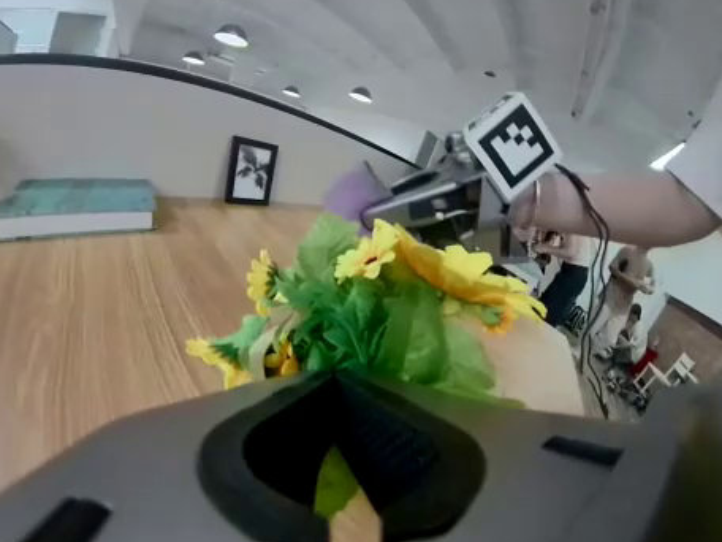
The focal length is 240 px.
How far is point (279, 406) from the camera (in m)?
0.07
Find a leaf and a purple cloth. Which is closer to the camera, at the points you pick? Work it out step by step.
Leaf: pixel (331, 235), depth ~ 13.5 cm
Purple cloth: pixel (355, 190), depth ~ 24.5 cm
Comparison: 13.5 < 24.5
Closer: leaf
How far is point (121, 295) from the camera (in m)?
0.20
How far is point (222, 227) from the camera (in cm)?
41.0
